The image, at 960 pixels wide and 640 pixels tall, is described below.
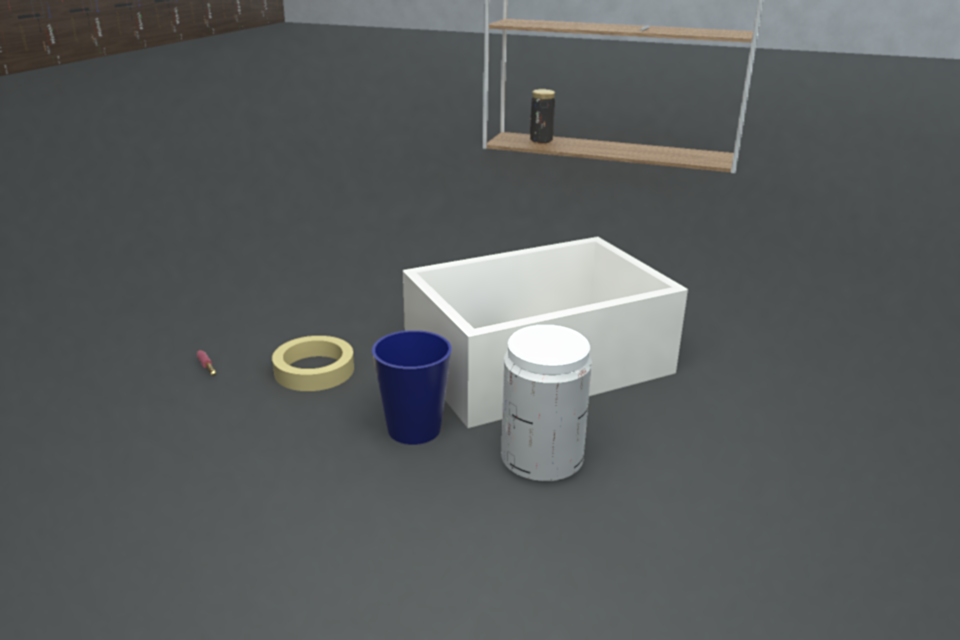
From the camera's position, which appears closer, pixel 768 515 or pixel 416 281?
pixel 768 515

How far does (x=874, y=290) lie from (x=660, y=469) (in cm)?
65.0

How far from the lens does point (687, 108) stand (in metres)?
2.532

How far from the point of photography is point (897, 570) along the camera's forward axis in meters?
0.719

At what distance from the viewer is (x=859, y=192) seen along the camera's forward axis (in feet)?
5.738

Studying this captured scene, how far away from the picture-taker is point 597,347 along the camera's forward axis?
0.951 metres

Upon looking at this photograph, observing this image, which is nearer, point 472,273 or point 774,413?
point 774,413

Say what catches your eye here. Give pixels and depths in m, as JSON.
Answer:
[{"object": "jar", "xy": [545, 402], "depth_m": 0.776}]

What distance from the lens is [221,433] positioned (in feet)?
2.943

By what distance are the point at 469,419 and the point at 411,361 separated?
3.72 inches

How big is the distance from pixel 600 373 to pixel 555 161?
107.6cm

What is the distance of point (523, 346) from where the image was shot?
31.05 inches

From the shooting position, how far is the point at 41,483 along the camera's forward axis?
814 millimetres

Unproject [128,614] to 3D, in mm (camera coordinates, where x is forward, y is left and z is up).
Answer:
(662, 295, -247)

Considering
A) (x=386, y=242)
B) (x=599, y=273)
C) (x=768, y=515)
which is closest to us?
(x=768, y=515)

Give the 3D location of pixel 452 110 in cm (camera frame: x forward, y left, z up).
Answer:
(245.9, 8.6, 65.3)

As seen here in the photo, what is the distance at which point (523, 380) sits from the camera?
0.775 m

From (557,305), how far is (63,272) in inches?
32.08
